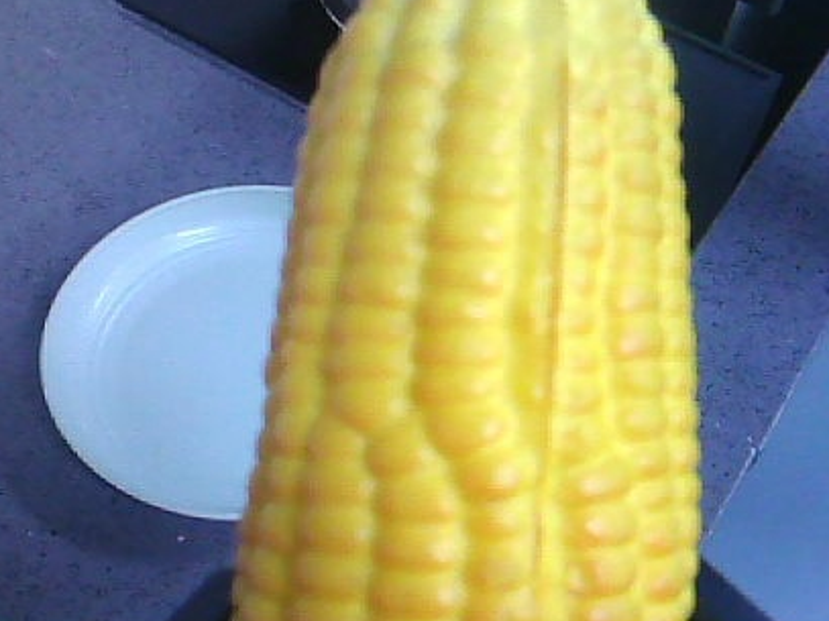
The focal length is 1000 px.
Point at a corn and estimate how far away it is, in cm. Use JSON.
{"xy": [473, 526], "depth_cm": 8.5}
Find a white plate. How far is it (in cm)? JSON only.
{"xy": [155, 339], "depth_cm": 51.5}
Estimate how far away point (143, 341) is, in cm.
51.3
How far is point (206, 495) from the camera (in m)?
0.466
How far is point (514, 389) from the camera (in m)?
0.086
